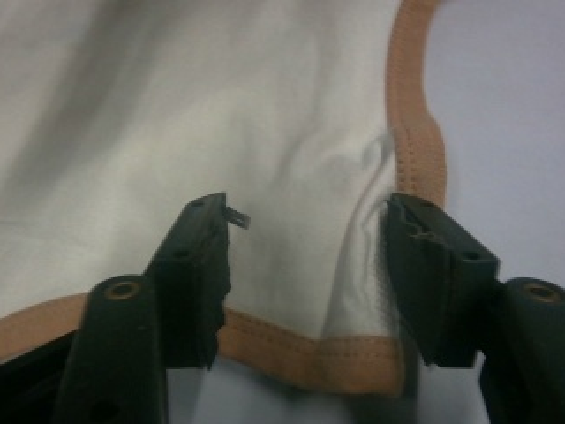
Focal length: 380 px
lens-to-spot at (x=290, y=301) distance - 104 millimeters
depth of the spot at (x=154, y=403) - 45 millimeters
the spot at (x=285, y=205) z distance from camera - 116 millimeters
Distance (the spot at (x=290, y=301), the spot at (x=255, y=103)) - 69 millimeters
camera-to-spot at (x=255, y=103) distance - 133 millimeters
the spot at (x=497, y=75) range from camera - 126 millimeters
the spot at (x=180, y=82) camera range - 142 millimeters
